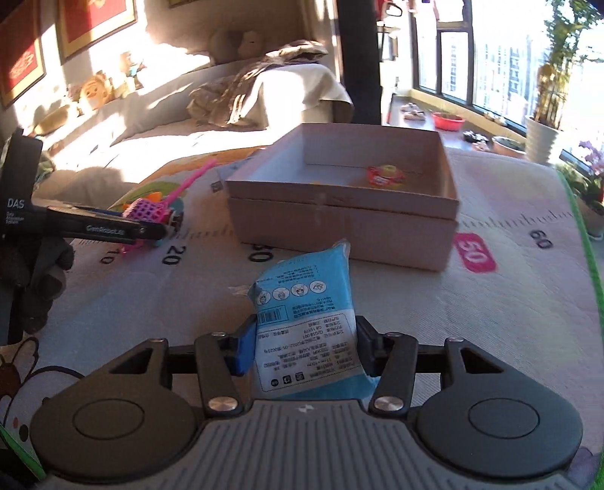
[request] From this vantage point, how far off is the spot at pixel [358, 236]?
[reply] About 228 mm
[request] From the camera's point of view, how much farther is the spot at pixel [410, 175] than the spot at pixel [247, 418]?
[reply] About 306 mm
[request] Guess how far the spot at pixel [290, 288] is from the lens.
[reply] About 132 mm
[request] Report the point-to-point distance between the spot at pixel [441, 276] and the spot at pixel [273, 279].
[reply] About 159 mm
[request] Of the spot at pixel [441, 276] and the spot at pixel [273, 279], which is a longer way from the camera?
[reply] The spot at pixel [441, 276]
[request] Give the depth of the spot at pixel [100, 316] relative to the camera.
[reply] About 223 mm
